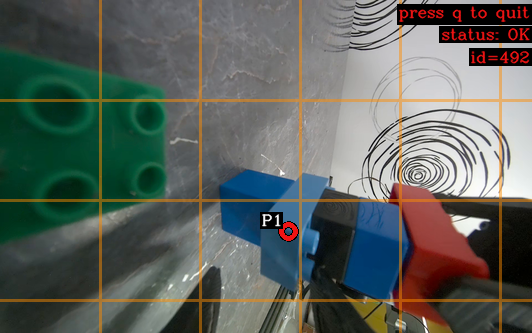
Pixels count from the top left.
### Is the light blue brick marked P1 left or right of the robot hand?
Right

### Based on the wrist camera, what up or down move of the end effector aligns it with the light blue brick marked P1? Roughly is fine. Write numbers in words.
Up: thirty millimetres

